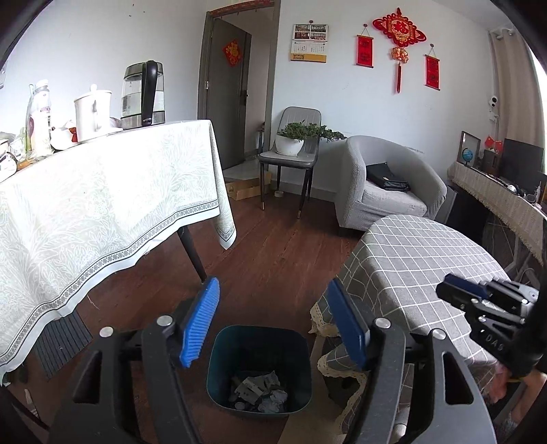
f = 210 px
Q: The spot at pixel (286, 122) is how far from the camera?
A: 165 centimetres
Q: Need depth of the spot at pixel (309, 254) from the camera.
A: 120 centimetres
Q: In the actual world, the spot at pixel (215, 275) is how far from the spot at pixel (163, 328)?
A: 98 centimetres
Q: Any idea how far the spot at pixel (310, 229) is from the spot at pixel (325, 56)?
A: 149 centimetres
